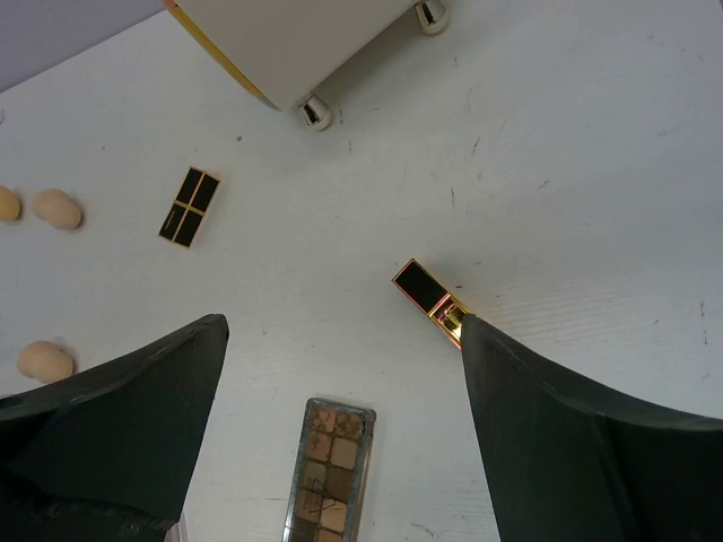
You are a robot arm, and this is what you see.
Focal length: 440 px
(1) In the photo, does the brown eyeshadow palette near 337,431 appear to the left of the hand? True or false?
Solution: true
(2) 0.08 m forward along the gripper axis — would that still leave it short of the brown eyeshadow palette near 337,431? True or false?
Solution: false
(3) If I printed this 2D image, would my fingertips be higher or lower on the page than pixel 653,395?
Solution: higher
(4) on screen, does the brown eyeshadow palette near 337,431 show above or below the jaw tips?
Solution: below
